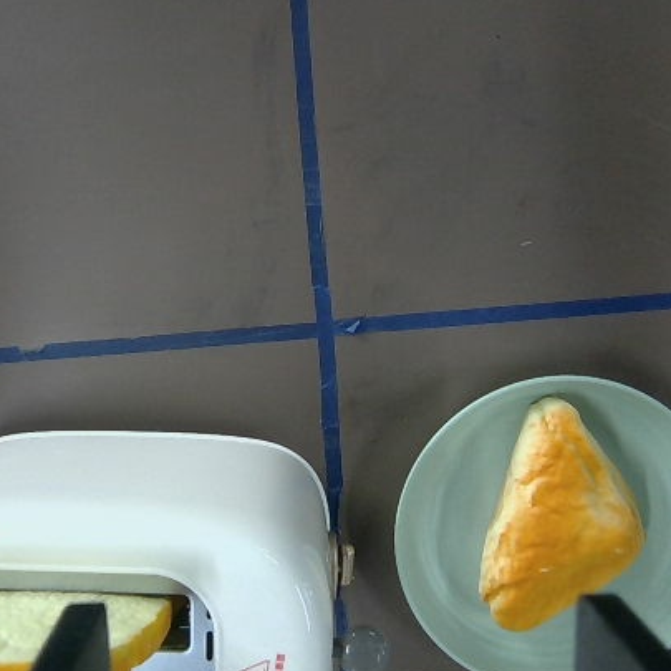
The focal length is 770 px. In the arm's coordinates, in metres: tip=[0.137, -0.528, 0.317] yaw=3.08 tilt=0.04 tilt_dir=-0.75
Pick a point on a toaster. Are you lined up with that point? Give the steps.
Toaster: pixel (212, 522)
Where the gripper would land: (315, 393)
Error right in the picture ≈ -0.048 m
Error up in the picture ≈ -0.036 m
Picture right, in the arm's axes = (cos(yaw), sin(yaw)) = (cos(3.08), sin(3.08)) = (-0.998, 0.062)
Picture up, in the arm's axes = (-sin(yaw), cos(yaw)) = (-0.062, -0.998)
Move = error right · picture right + error up · picture up = -0.048 · (-0.998, 0.062) + (-0.036) · (-0.062, -0.998) = (0.050, 0.033) m
Goal = tip + move = (0.137, -0.528) + (0.050, 0.033) = (0.187, -0.495) m
Distance to move = √(0.050² + 0.033²) = 0.060 m
Lined up (within 0.02 m)? 0.060 ≥ 0.02, so no
